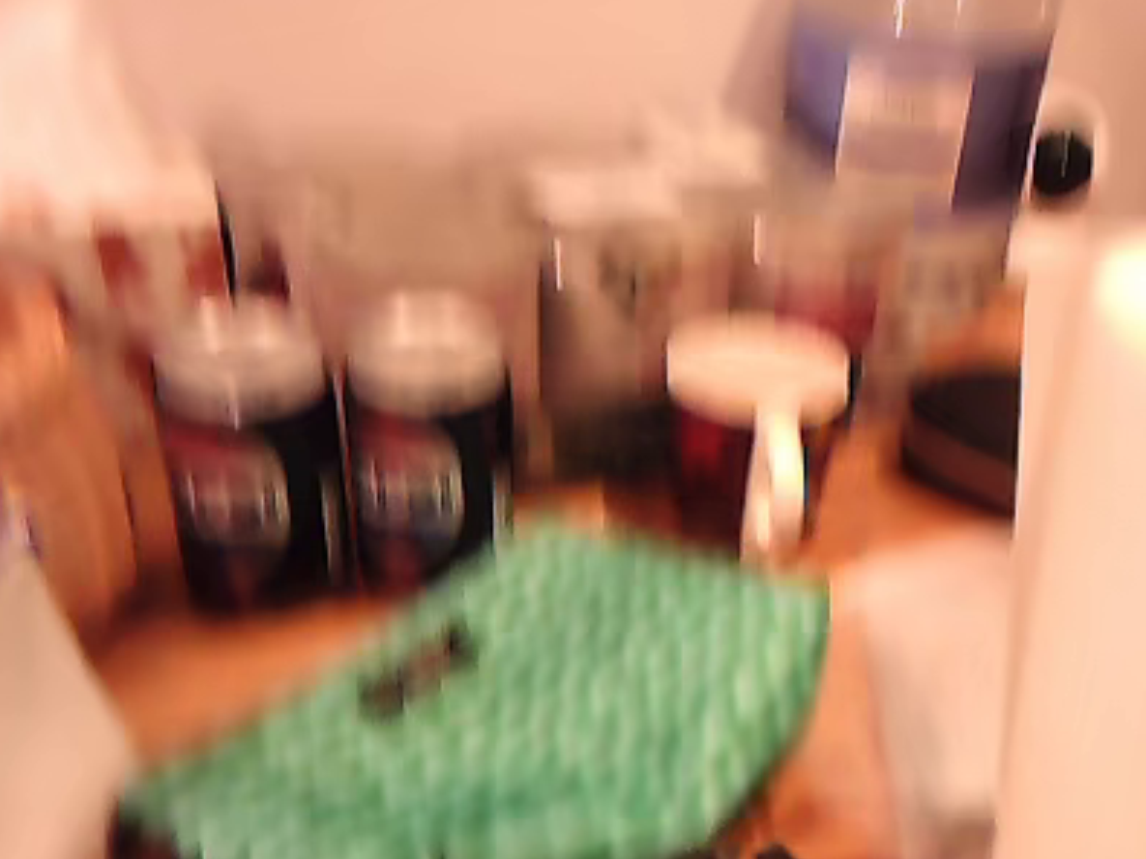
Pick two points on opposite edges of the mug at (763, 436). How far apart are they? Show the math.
Actual size ≈ 7.1 cm
Edge pixels: (674, 436), (837, 436)
Size in the image = 837 − 674 = 163 px
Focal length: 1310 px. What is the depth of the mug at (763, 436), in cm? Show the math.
Distance = focal length × actual size ÷ size in the image = 1310 × 7.1 ÷ 163 = 57.1 cm
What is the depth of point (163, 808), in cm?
39.8
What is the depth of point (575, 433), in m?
0.607
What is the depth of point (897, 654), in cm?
53.9
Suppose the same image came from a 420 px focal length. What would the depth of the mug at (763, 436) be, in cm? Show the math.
Distance = focal length × actual size ÷ size in the image = 420 × 7.1 ÷ 163 = 18.3 cm
